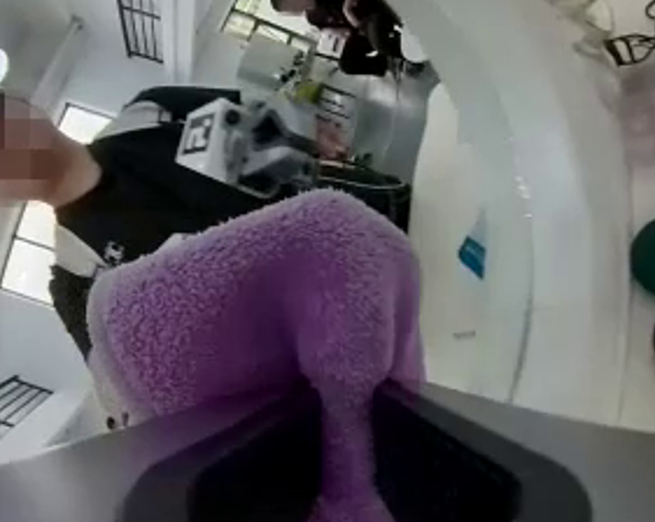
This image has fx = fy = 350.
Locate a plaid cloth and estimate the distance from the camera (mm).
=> The camera can't see the plaid cloth from here.
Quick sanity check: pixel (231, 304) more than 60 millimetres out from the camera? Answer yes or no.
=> yes
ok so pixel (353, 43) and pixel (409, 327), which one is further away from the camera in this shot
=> pixel (353, 43)
